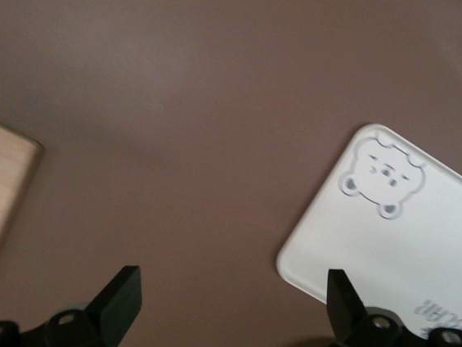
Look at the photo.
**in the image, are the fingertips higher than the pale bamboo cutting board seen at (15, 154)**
No.

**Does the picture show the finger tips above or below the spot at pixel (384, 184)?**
Below.

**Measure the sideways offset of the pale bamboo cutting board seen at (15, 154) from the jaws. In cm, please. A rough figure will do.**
32 centimeters left.

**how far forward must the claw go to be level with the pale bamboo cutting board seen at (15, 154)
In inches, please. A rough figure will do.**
11 inches.

